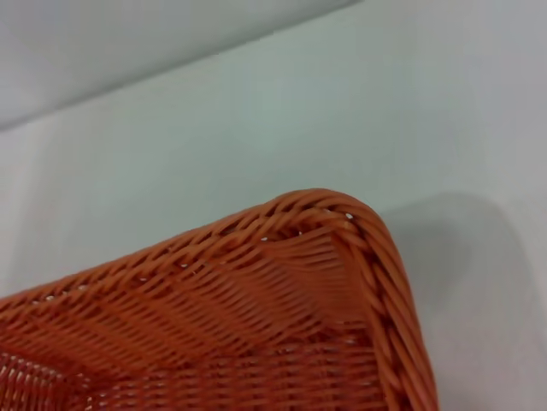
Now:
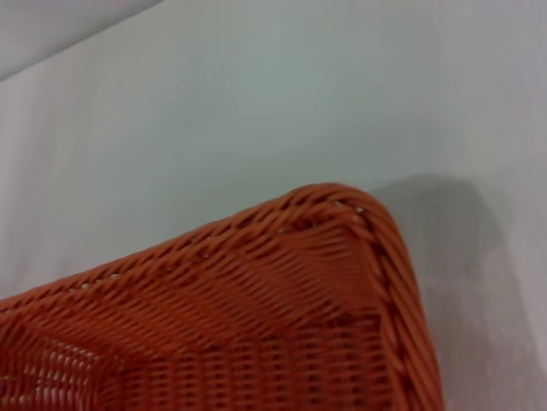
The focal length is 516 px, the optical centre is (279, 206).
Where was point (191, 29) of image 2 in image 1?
[204, 93]
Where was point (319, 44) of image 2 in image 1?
[324, 121]
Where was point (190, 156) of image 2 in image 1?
[197, 213]
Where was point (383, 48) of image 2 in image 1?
[384, 131]
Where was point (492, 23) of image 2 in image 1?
[484, 119]
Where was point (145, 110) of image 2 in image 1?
[155, 165]
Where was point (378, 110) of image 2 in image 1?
[378, 187]
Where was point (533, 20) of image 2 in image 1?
[521, 120]
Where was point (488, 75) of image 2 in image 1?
[479, 167]
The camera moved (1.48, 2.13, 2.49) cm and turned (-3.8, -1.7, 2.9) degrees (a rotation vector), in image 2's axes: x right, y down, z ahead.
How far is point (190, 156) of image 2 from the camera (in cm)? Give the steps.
In image 1: (197, 213)
Lens distortion: small
With the camera's turn undone = (197, 213) rotated by (3.8, 1.7, -2.9) degrees = (212, 183)
Parallax in y = 183 - 156 = 27 px
Pixels from centre = 183 - 206 = -23 px
Depth = (focal length * move down - pixels from centre * move ahead) / parallax = (516 * 2.13 - (-23) * 2.49) / 27 = (1099.08 - (-57.27)) / 27 = 1156.35 / 27 = 42.8 cm
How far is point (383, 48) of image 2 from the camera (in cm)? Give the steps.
In image 1: (384, 131)
Lens distortion: small
With the camera's turn undone = (384, 131) rotated by (3.8, 1.7, -2.9) degrees = (397, 89)
Parallax in y = 89 - 48 = 41 px
Pixels from centre = 89 - 206 = -117 px
Depth = (focal length * move down - pixels from centre * move ahead) / parallax = (516 * 2.13 - (-117) * 2.49) / 41 = (1099.08 - (-291.33)) / 41 = 1390.41 / 41 = 33.9 cm
